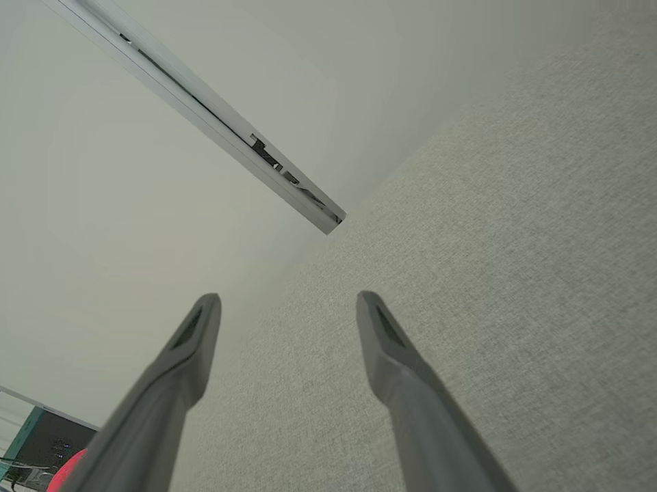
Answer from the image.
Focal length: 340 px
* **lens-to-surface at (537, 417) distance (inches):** 6.1
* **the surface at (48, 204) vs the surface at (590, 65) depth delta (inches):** 13.5
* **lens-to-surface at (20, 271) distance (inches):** 26.7
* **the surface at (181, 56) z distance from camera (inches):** 21.8
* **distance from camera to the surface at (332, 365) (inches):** 10.4
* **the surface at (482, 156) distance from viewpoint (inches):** 12.0
